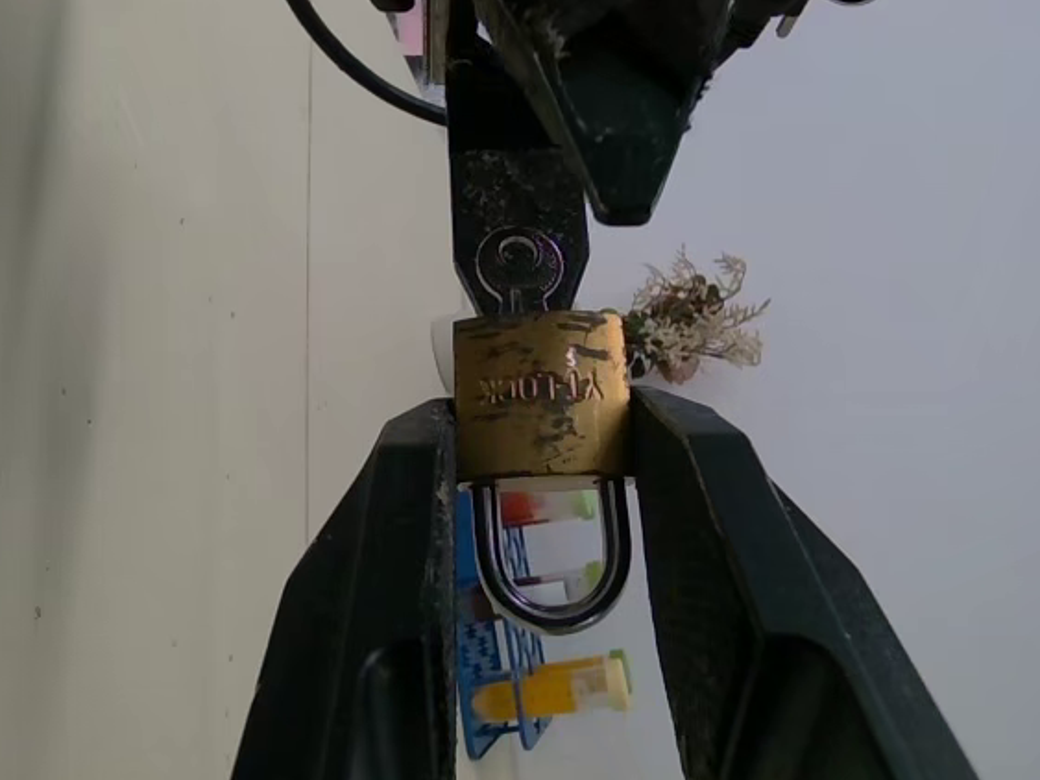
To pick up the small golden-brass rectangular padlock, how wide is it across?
2.4 cm

